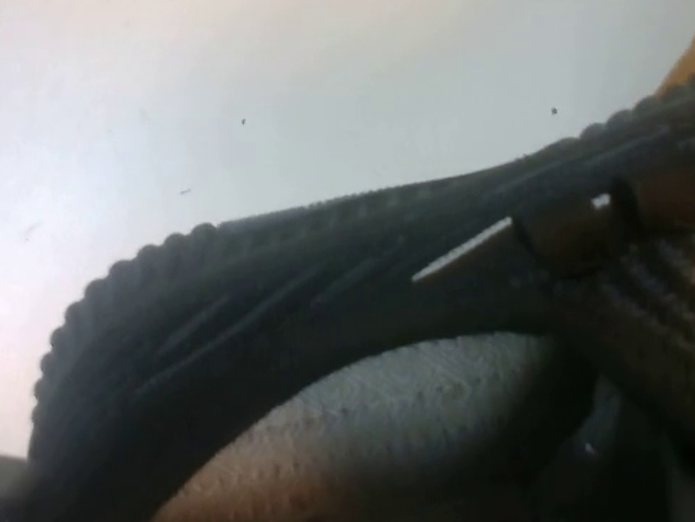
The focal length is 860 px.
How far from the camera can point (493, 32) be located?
435mm

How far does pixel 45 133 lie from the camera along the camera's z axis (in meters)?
0.55

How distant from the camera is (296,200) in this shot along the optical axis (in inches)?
18.24

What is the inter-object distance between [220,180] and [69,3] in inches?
6.83

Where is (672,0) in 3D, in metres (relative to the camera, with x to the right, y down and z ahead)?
(0.151, -0.121, 0.401)

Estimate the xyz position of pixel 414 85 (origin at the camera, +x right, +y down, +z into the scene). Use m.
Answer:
(0.035, -0.091, 0.448)

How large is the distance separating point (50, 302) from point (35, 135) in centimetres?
10.9

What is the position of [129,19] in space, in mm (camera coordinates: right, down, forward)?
(-134, -149, 533)

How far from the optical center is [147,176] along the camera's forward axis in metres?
0.51

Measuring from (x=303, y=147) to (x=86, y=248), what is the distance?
15.0 cm

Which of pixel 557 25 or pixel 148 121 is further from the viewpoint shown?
pixel 148 121

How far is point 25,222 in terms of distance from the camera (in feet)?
1.77

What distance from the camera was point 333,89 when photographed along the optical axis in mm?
467

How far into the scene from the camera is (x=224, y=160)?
1.601 ft

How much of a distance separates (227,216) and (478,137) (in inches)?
5.76

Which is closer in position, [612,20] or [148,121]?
[612,20]

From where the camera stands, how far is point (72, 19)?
1.812 feet

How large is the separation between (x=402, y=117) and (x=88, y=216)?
20.4 centimetres

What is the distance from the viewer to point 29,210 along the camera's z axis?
540mm

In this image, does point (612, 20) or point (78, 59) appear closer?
point (612, 20)

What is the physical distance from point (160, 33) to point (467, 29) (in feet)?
0.63
